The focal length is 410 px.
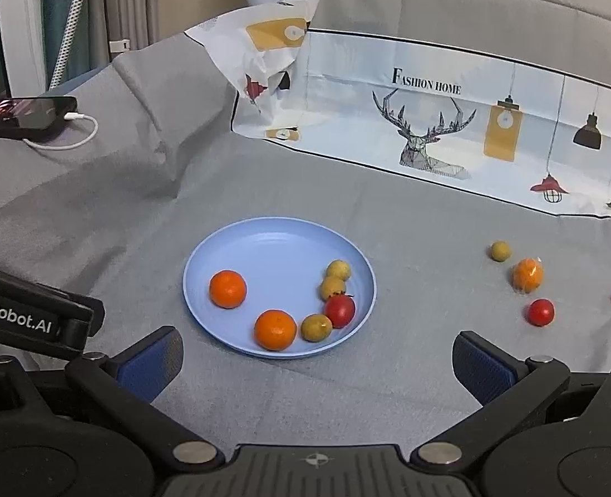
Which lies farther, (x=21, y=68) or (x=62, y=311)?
(x=21, y=68)

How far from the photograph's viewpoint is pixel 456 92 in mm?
673

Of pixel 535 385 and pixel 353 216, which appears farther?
pixel 353 216

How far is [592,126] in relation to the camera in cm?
59.3

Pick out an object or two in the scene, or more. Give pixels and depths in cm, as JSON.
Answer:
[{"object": "red tomato", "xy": [540, 312], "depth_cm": 40.7}, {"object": "blue plate", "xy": [267, 245], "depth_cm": 48.0}, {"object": "yellow-green fruit", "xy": [499, 251], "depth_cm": 48.9}, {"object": "phone", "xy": [14, 118], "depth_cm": 35.7}]

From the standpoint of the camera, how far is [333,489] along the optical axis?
51 mm

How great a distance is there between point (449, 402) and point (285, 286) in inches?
8.00

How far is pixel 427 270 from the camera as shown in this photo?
48.0cm

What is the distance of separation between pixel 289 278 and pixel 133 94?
0.972 ft

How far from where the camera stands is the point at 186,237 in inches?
19.58

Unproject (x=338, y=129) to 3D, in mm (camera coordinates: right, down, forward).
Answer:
(59, -215, 734)

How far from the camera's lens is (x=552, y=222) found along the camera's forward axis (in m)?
0.56

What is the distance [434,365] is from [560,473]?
0.35m

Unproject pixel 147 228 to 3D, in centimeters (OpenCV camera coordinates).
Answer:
(-20.0, -2.4, 50.1)

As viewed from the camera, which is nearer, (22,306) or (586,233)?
(22,306)

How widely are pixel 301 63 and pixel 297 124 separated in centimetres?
12.3

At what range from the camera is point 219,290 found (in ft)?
1.32

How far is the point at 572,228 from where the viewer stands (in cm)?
54.5
